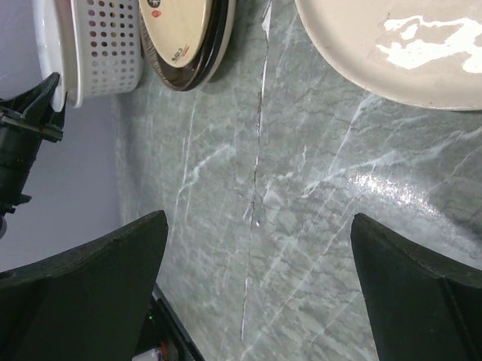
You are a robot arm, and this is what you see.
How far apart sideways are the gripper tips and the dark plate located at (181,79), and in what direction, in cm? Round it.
7 cm to the left
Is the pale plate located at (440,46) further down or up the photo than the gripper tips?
up
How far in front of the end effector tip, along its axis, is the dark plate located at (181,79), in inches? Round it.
7 in
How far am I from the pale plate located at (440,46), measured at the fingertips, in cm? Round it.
11 cm
